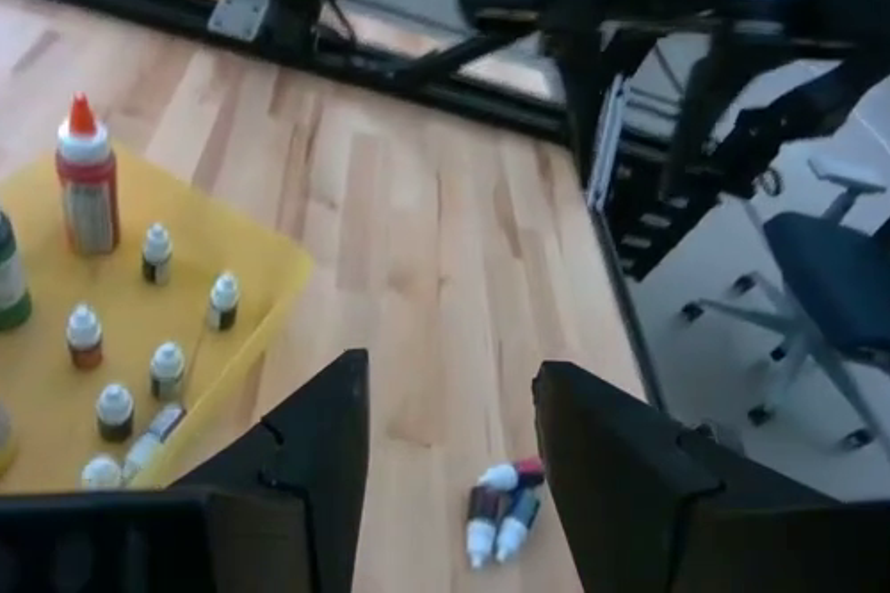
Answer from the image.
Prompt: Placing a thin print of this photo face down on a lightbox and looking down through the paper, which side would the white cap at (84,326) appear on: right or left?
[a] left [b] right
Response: b

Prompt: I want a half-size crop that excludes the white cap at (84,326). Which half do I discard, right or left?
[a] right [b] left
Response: b

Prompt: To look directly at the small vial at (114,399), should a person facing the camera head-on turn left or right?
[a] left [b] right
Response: b

